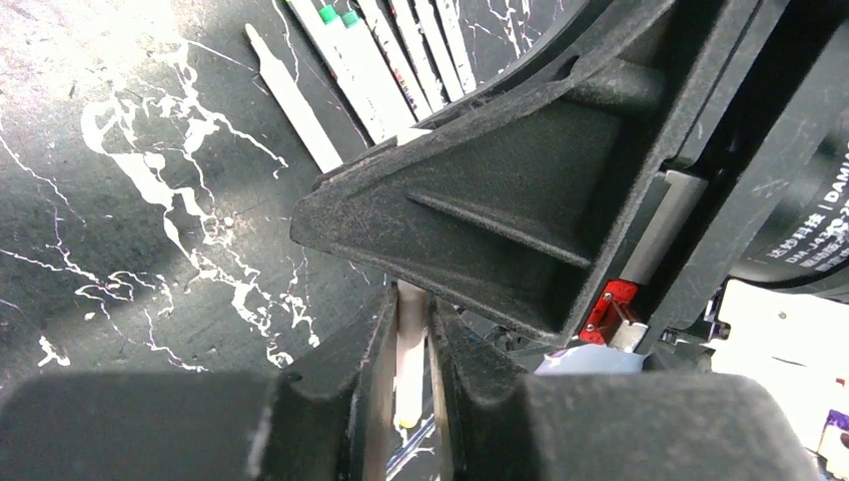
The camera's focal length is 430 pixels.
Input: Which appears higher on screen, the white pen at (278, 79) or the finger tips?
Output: the white pen at (278, 79)
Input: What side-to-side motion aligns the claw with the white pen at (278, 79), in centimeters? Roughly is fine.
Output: 7 left
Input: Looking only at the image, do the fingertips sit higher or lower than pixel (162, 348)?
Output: higher
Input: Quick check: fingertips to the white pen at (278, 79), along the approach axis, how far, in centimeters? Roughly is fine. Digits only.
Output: 13
